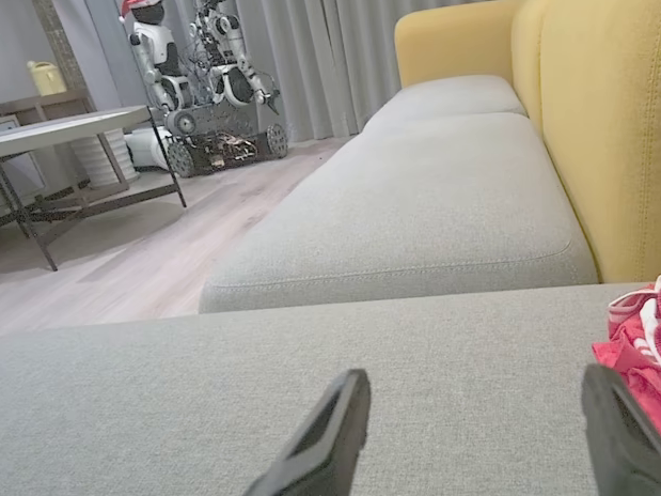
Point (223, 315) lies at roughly 60 cm from the camera.
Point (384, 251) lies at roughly 73 cm from the camera.
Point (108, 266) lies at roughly 216 cm from the camera.
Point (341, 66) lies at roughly 384 cm from the camera.
